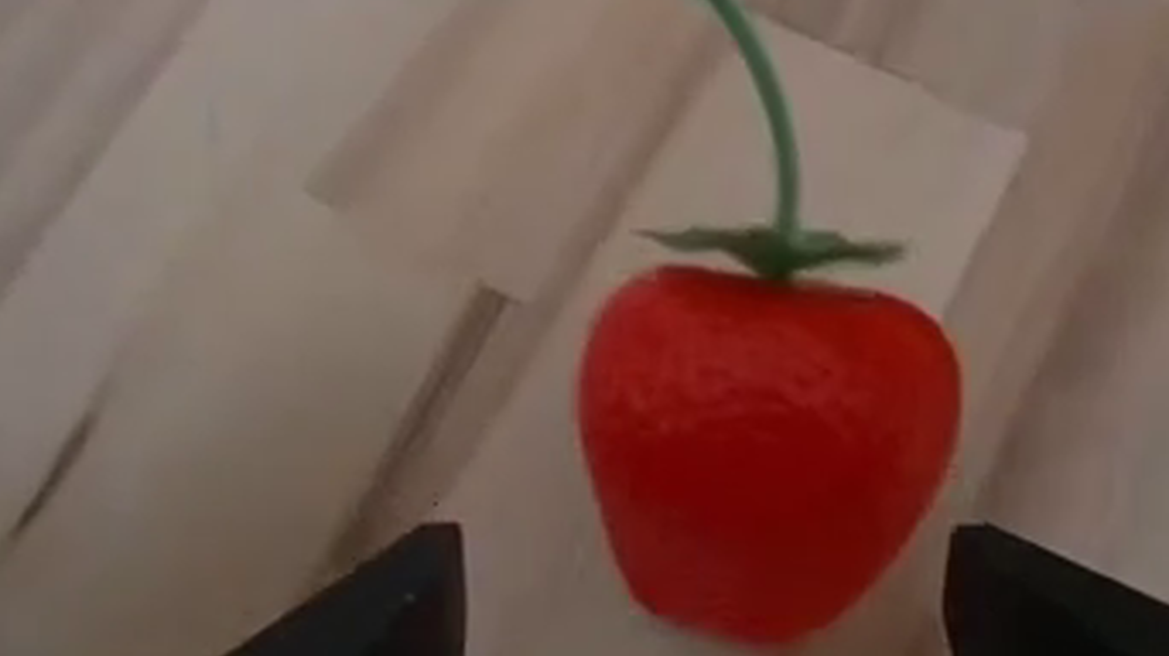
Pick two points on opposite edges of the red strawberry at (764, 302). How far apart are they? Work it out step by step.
True size: about 3.2 cm
Endpoints: (644, 275), (947, 344)
Size in pixels = sqrt((947 - 644)^2 + (344 - 275)^2) = 311 px
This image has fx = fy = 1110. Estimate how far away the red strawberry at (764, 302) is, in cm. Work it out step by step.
Depth = focal length * true size / size in pixels = 1110 * 3.2 / 311 = 11.4 cm
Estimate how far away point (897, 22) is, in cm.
15.3
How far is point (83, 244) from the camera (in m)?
0.154
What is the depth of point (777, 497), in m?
0.107
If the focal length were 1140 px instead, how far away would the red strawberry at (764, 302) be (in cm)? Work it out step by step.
Depth = focal length * true size / size in pixels = 1140 * 3.2 / 311 = 11.7 cm
